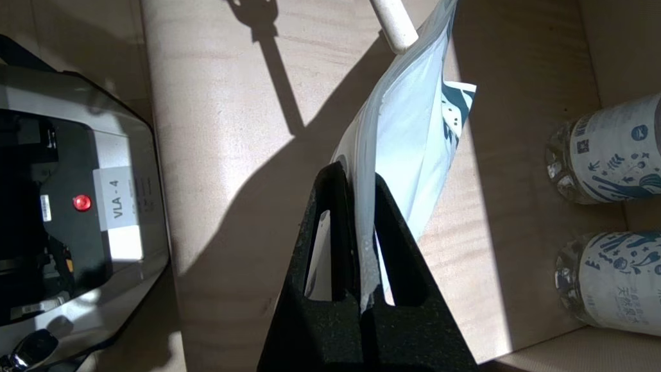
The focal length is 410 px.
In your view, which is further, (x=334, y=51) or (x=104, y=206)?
(x=104, y=206)

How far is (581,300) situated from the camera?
0.971ft

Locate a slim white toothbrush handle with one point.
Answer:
[386, 5]

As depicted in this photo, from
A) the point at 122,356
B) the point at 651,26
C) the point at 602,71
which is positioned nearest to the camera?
the point at 651,26

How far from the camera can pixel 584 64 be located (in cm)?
37.0

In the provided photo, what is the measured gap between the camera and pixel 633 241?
0.910 ft

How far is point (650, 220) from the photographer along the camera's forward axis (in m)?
0.342

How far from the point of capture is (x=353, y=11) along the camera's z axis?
0.928ft

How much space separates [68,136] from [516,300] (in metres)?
0.680

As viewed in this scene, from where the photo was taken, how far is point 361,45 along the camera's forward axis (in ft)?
0.924

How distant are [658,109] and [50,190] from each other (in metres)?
0.742

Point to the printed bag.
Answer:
(414,138)

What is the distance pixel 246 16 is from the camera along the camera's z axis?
252 mm

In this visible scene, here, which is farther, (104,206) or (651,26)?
(104,206)

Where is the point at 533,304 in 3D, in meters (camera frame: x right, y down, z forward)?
(0.149, 0.087, 0.307)

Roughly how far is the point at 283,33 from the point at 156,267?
0.536 metres

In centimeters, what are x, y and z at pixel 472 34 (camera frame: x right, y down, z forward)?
(10.9, -11.6, 32.3)

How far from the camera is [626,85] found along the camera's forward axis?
350mm

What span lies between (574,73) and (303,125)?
0.257m
